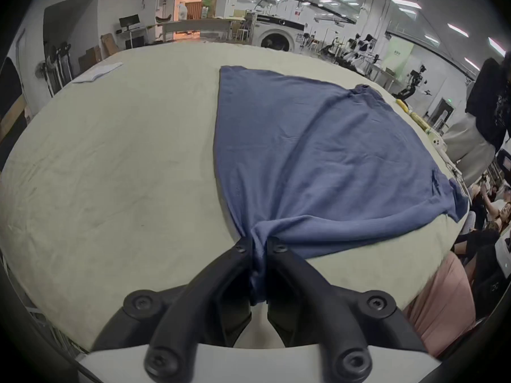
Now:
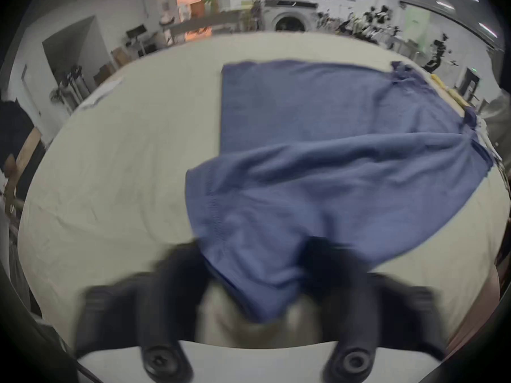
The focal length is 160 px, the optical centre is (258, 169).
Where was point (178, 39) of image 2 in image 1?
[168, 36]
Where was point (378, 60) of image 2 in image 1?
[350, 81]
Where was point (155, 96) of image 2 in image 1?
[162, 80]
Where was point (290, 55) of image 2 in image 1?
[276, 68]
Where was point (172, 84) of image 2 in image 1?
[178, 74]
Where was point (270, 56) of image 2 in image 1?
[259, 66]
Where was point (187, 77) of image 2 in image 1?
[190, 71]
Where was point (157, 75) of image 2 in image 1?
[160, 64]
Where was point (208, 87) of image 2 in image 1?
[209, 81]
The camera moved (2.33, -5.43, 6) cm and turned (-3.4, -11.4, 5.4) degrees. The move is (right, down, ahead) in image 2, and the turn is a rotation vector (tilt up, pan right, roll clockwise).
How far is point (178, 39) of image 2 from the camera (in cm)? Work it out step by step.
In image 1: (168, 36)
Lens distortion: too large to triangulate
Estimated depth ≈ 414.5 cm
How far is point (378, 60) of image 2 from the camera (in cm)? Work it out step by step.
In image 1: (350, 81)
Lens distortion: too large to triangulate
Estimated depth ≈ 36.7 cm
